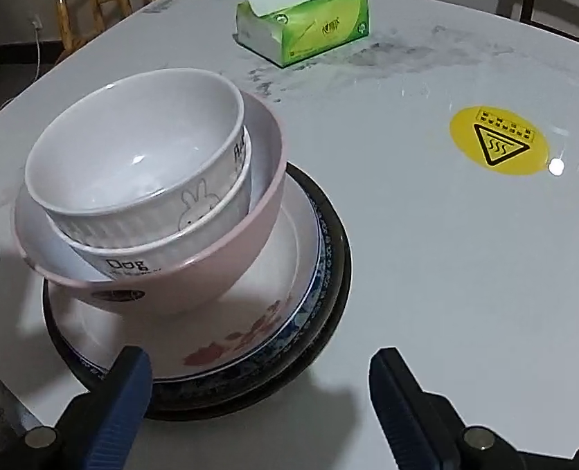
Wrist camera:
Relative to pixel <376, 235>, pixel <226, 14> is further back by 281 millimeters.
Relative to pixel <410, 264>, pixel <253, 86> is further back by 152 millimeters.
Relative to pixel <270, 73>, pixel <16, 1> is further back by 1209 millimeters.
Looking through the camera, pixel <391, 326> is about 246 millimeters away.
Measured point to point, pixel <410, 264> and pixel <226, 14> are 490 millimeters apart.
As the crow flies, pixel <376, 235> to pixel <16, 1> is 2355 millimeters.
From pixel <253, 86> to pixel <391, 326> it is 291 millimeters.
